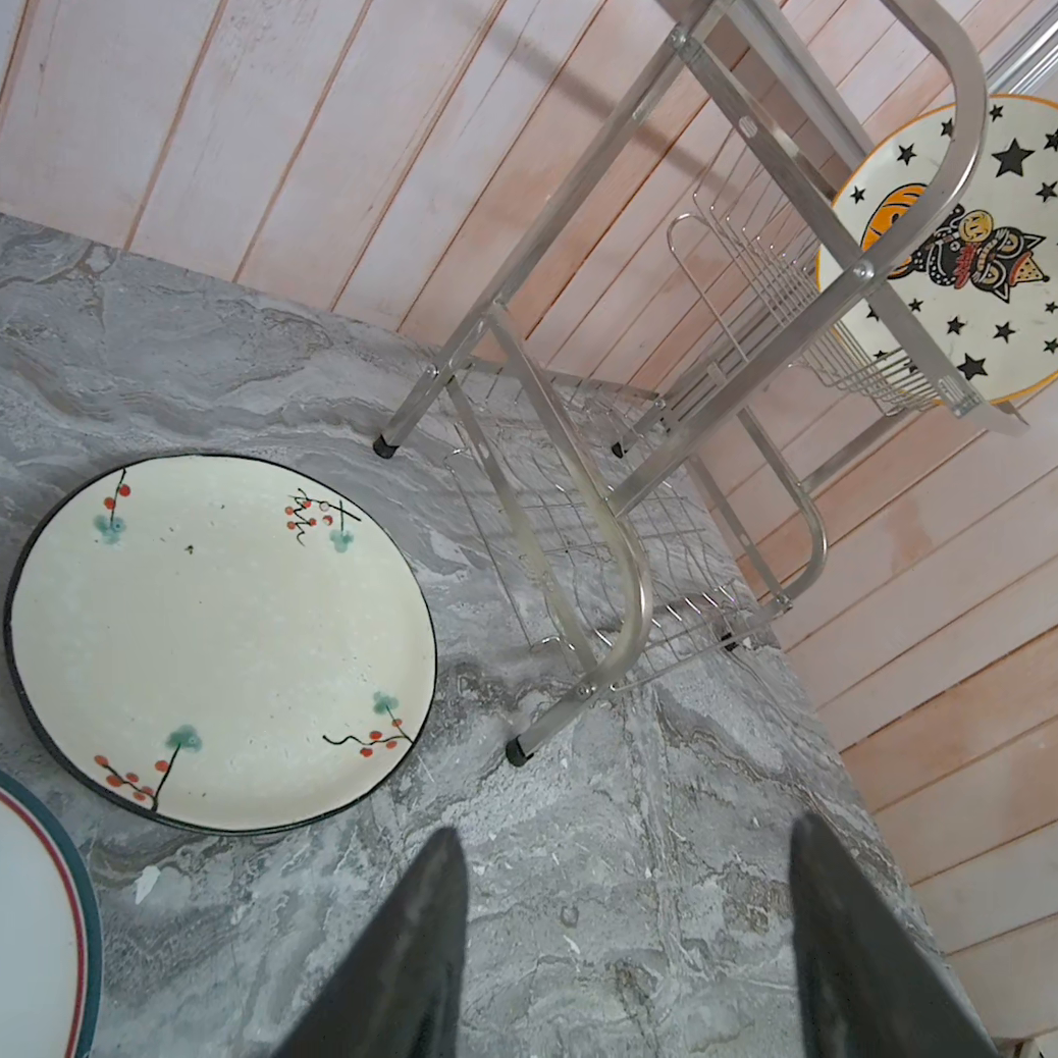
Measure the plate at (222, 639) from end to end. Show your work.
Actual size ≈ 19.1 cm
Endpoints: (221, 455), (221, 832)
Apparent size = 832 - 455 = 377 px
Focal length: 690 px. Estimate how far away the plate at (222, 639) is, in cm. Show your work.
Distance = focal length * actual size / apparent size = 690 * 19.1 / 377 = 35.0 cm
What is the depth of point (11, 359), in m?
0.36
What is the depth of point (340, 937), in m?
0.31
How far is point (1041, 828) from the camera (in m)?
0.67
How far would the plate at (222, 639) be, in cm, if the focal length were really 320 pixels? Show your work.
Distance = focal length * actual size / apparent size = 320 * 19.1 / 377 = 16.2 cm
